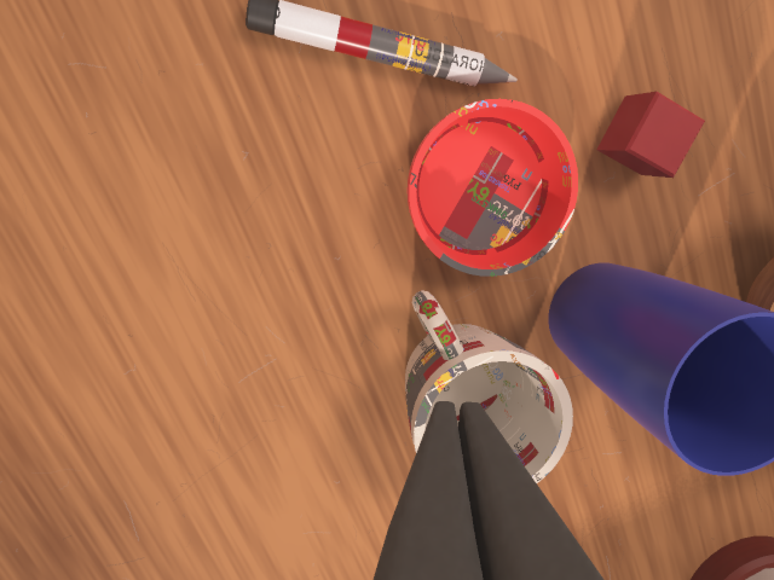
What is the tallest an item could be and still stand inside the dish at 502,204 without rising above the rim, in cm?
2

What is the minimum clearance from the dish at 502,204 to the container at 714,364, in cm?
3

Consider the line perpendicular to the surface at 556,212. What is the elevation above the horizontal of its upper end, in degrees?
9

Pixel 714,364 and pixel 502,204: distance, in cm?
12

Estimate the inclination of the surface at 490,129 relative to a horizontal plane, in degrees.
0

